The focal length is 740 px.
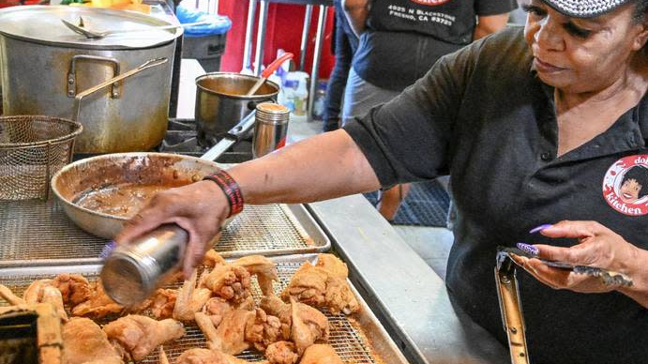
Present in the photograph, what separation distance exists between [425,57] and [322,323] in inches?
110

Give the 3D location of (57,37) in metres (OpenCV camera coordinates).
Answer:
(-0.78, -0.42, 2.13)

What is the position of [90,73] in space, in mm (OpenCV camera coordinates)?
(-662, -307, 2069)

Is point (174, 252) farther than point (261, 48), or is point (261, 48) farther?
point (261, 48)

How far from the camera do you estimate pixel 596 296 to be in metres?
1.60

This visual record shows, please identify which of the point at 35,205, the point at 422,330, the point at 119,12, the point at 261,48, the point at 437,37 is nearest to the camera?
the point at 422,330

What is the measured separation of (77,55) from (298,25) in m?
5.95

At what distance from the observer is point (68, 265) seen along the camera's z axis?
161cm

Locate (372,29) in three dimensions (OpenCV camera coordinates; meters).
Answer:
(0.27, -0.85, 4.10)

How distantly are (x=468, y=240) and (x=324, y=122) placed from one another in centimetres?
425

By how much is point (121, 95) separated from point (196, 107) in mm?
378

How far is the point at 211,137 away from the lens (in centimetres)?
245

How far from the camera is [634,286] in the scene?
4.47ft

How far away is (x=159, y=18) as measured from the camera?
2.51 metres

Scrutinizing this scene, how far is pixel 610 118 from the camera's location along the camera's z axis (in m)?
1.55

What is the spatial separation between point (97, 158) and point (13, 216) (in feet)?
0.92

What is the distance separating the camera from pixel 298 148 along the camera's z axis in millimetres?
1632

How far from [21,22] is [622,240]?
6.00 feet

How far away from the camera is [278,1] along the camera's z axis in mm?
6714

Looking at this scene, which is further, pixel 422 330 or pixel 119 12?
pixel 119 12

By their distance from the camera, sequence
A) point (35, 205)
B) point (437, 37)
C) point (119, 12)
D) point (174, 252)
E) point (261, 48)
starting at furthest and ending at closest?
point (261, 48)
point (437, 37)
point (119, 12)
point (35, 205)
point (174, 252)

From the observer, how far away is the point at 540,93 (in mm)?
1613

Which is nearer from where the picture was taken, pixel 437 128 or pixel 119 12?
pixel 437 128
